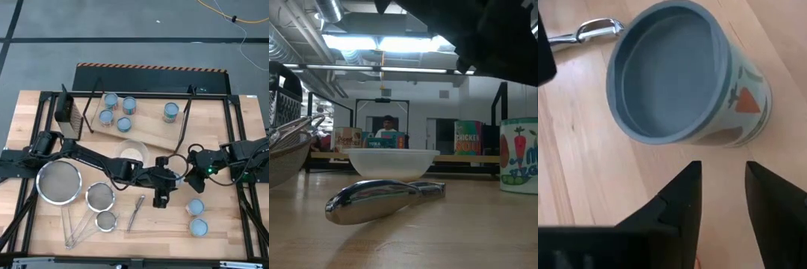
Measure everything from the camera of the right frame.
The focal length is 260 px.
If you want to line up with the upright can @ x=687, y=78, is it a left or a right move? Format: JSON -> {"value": "left"}
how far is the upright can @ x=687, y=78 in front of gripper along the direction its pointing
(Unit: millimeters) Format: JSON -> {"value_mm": 18}
